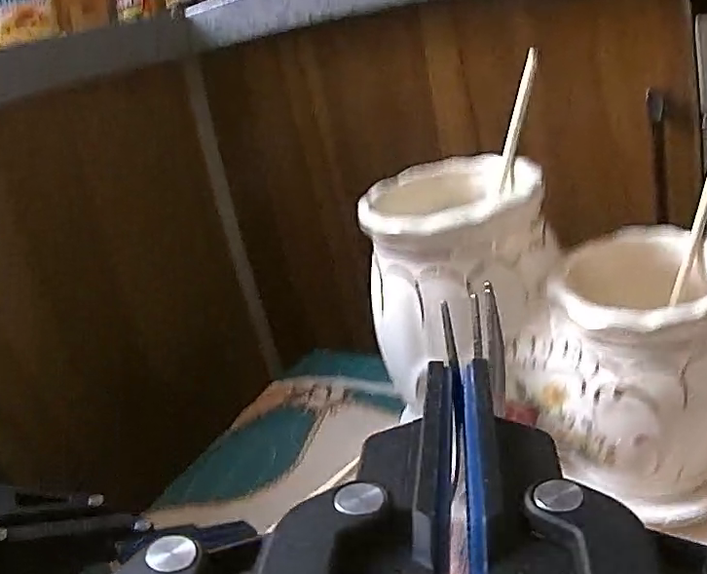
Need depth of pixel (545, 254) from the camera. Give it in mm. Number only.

245

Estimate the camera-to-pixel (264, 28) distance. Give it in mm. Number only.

498

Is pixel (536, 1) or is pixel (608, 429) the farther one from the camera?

pixel (536, 1)

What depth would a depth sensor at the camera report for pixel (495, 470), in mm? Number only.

89

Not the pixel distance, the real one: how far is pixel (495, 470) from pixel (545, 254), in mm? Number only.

172

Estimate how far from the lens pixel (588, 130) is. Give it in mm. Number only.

436

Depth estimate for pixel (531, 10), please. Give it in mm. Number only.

413

